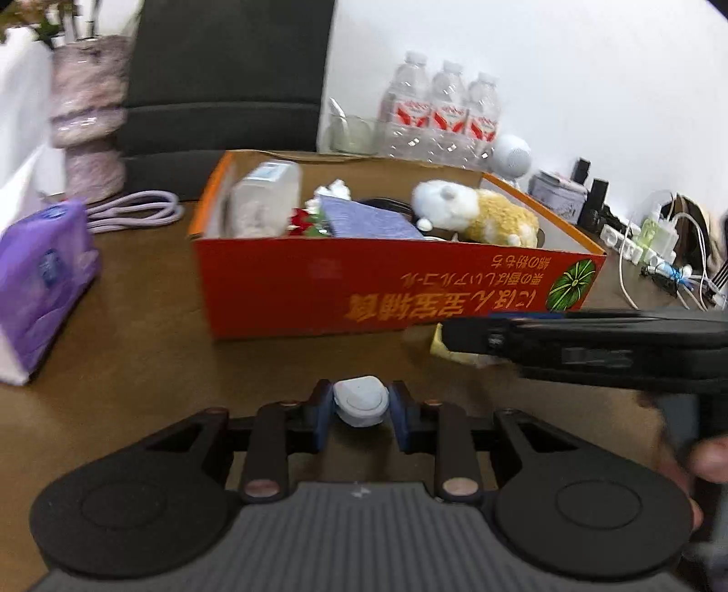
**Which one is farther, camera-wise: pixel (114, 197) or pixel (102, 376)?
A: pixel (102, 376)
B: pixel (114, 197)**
B

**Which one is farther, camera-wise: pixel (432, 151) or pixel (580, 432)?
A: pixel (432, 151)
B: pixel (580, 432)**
A

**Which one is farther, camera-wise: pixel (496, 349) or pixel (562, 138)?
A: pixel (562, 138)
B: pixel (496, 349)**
A

